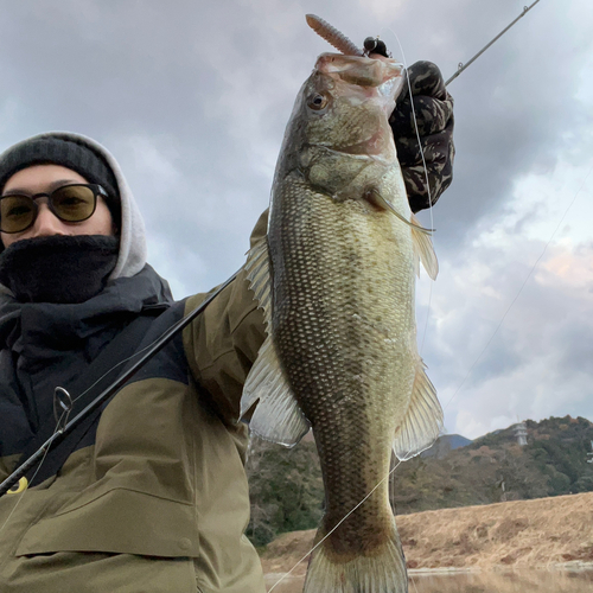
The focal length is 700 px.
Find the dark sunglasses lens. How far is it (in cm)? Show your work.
Location: (74, 203)
Edges: (51, 201), (94, 203)
Apparent size = sqrt((94 - 51)^2 + (203 - 201)^2) = 43 px
Actual size: about 4.5 cm
Distance = focal length * actual size / apparent size = 700 * 4.5 / 43 = 73.3 cm
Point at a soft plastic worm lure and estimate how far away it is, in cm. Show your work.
Location: (333, 36)
Edges: (306, 17), (363, 55)
Apparent size = sqrt((363 - 306)^2 + (55 - 17)^2) = 69 px
Actual size: about 5.2 cm
Distance = focal length * actual size / apparent size = 700 * 5.2 / 69 = 52.8 cm
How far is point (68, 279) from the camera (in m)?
0.718
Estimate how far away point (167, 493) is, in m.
0.537
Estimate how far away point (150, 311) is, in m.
0.696
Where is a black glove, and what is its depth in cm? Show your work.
Location: (428, 132)
Edges: (423, 62), (425, 206)
Apparent size = sqrt((425 - 423)^2 + (206 - 62)^2) = 144 px
Actual size: about 12.2 cm
Distance = focal length * actual size / apparent size = 700 * 12.2 / 144 = 59.3 cm
